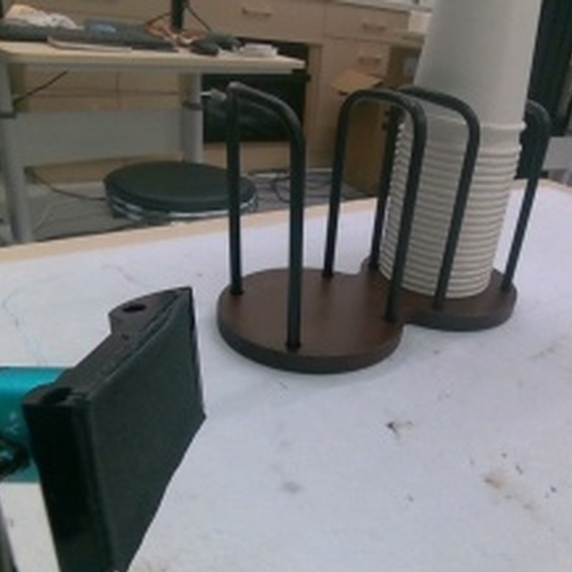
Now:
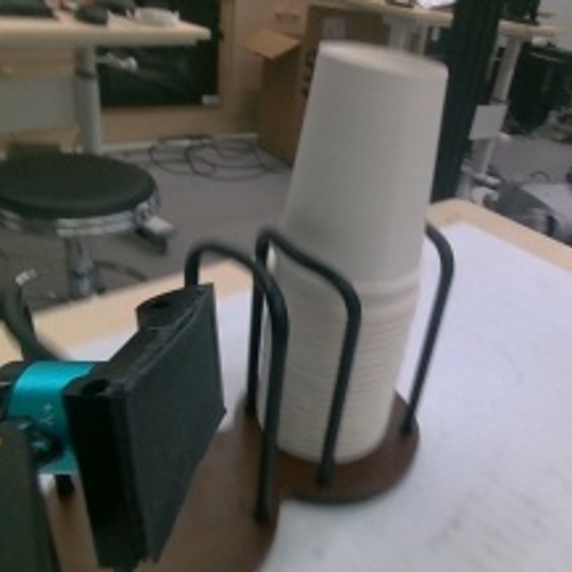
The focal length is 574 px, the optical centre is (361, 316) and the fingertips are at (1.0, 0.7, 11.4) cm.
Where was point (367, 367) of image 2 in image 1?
[478, 205]
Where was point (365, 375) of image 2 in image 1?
[478, 208]
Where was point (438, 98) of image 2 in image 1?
out of view
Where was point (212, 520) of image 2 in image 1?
[349, 315]
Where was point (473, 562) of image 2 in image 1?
[568, 371]
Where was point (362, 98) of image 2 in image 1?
out of view
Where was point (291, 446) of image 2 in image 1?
[412, 281]
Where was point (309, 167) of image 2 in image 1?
[440, 36]
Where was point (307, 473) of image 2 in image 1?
[424, 301]
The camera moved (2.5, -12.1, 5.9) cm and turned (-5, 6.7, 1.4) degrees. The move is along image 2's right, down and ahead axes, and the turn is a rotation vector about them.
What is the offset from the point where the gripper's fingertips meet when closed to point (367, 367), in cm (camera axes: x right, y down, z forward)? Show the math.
In image 1: (478, 205)
Lens distortion: small
Without the rotation = (478, 205) rotated by (5, -6.7, -1.4) degrees = (408, 152)
Disparity in y = 152 − 367 = -215 px
Pixels from centre = 152 − 316 = -164 px
Depth = (focal length × move down − pixels from centre × move ahead) ÷ disparity = (574 × (-12.1) − (-164) × 5.9) ÷ (-215) = (-6945.4 − (-967.6)) ÷ (-215) = -5977.8 ÷ (-215) = 27.8 cm
Right of the camera = (x − centre x) × depth ÷ focal length = (367 − 361) × 27.8 ÷ 574 = 0.3 cm
Down from the camera = (y − centre y) × depth ÷ focal length = (367 − 316) × 27.8 ÷ 574 = 2.5 cm
Offset = (right, down, depth) − fingertips = (0.3, 2.5, 27.8) − (1.0, 0.7, 11.4) = (-0.7, 1.8, 16.4) cm
Between the fingers? no
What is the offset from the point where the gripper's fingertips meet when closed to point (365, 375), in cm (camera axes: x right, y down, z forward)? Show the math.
In image 1: (478, 208)
Lens distortion: small
Without the rotation = (478, 208) rotated by (5, -6.7, -1.4) degrees = (408, 155)
Disparity in y = 155 − 375 = -220 px
Pixels from centre = 155 − 316 = -161 px
Depth = (focal length × move down − pixels from centre × move ahead) ÷ disparity = (574 × (-12.1) − (-161) × 5.9) ÷ (-220) = (-6945.4 − (-949.9)) ÷ (-220) = -5995.5 ÷ (-220) = 27.3 cm
Right of the camera = (x − centre x) × depth ÷ focal length = (365 − 361) × 27.3 ÷ 574 = 0.2 cm
Down from the camera = (y − centre y) × depth ÷ focal length = (375 − 316) × 27.3 ÷ 574 = 2.8 cm
Offset = (right, down, depth) − fingertips = (0.2, 2.8, 27.3) − (1.0, 0.7, 11.4) = (-0.8, 2.1, 15.9) cm
Between the fingers? no
